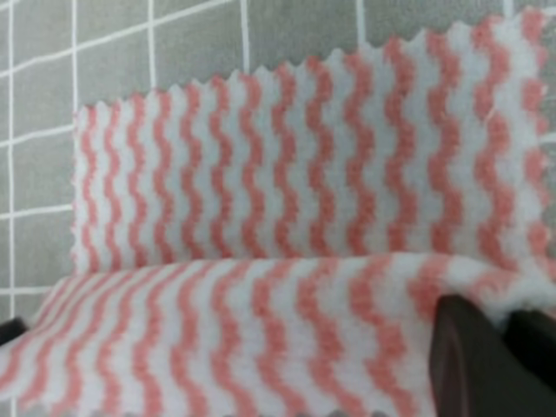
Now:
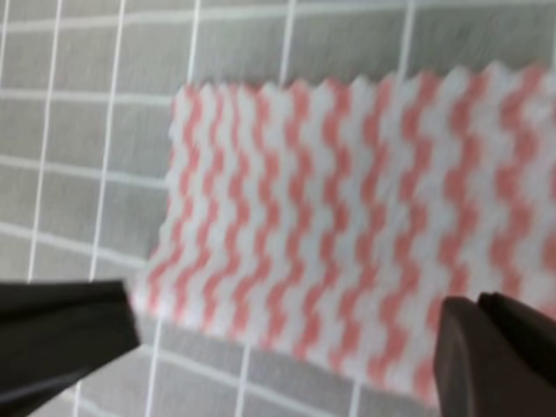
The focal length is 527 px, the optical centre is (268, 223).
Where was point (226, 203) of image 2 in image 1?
[122, 208]
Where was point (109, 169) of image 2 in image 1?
[16, 209]
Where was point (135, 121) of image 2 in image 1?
[33, 157]
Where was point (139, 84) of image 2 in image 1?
[33, 123]
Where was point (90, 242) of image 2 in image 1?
[7, 285]
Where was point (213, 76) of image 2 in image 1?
[94, 100]
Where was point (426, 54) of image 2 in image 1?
[264, 31]
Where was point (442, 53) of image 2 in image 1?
[276, 27]
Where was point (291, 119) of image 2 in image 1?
[165, 116]
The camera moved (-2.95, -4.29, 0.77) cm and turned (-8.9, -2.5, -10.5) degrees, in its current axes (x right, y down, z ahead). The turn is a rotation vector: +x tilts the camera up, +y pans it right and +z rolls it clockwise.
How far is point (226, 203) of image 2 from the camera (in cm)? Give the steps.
Match in image 1: (122, 208)
Lens distortion: small
Corrected for the turn = (122, 208) rotated by (8.9, 2.5, 10.5) degrees = (156, 101)
Shift in y = 101 - 203 = -102 px
Pixels from centre = 101 - 223 = -122 px
Depth = (focal length * move down - pixels from centre * move ahead) / shift = (527 * (-4.29) - (-122) * 0.77) / (-102) = (-2260.83 - (-93.94)) / (-102) = -2166.89 / (-102) = 21.2 cm
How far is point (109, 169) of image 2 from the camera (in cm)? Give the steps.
Match in image 1: (16, 209)
Lens distortion: small
Corrected for the turn = (16, 209) rotated by (8.9, 2.5, 10.5) degrees = (52, 83)
Shift in y = 83 - 169 = -86 px
Pixels from centre = 83 - 223 = -140 px
Depth = (focal length * move down - pixels from centre * move ahead) / shift = (527 * (-4.29) - (-140) * 0.77) / (-86) = (-2260.83 - (-107.8)) / (-86) = -2153.03 / (-86) = 25.0 cm
